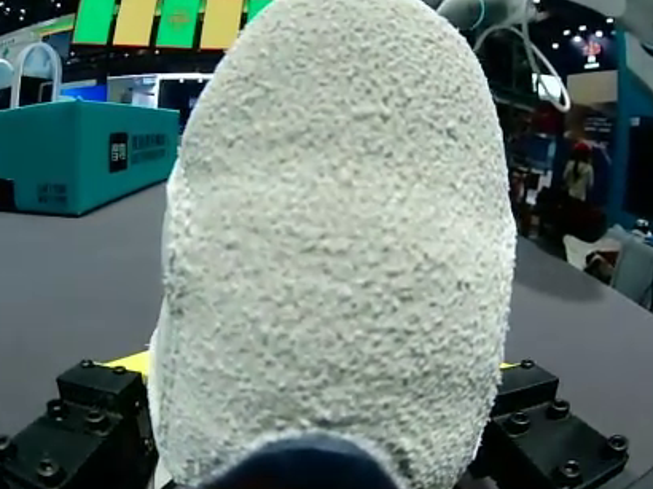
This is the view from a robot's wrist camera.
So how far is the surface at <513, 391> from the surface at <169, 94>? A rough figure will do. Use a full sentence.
The surface at <169, 94> lies at a distance from the surface at <513, 391> of about 589 centimeters.

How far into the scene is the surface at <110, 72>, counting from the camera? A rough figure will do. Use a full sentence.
The distance from the camera to the surface at <110, 72> is 426 centimeters.

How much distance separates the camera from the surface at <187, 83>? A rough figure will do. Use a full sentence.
The z-distance from the camera to the surface at <187, 83> is 474 centimeters.

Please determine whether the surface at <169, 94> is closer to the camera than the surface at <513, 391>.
no

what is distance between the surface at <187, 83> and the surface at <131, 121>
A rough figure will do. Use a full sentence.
The distance of the surface at <187, 83> from the surface at <131, 121> is about 535 centimeters.

